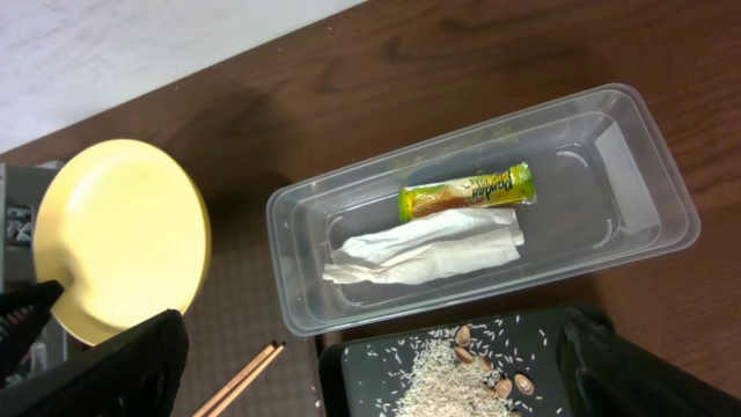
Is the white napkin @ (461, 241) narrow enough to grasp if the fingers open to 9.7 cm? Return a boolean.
true

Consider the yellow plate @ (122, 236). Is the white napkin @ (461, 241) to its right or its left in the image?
right

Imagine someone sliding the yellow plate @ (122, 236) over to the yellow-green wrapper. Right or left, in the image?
right

